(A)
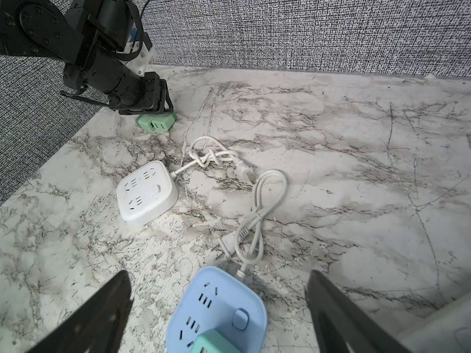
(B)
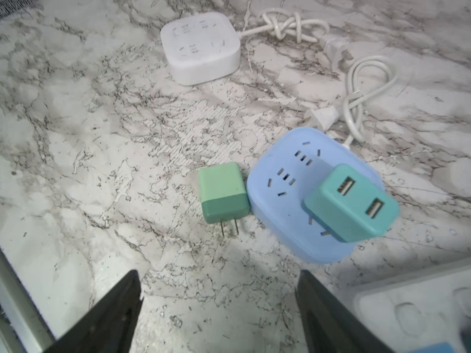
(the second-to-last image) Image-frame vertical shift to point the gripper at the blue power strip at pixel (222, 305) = down
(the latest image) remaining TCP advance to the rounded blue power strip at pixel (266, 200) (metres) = 0.078
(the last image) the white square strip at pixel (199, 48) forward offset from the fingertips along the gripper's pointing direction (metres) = 0.236
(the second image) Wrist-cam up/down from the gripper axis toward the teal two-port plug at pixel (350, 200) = up
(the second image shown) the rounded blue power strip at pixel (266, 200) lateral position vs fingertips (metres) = 0.037 to the right
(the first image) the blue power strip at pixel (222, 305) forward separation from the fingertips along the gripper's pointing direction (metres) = 0.075
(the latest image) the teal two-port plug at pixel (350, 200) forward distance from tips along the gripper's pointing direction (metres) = 0.036
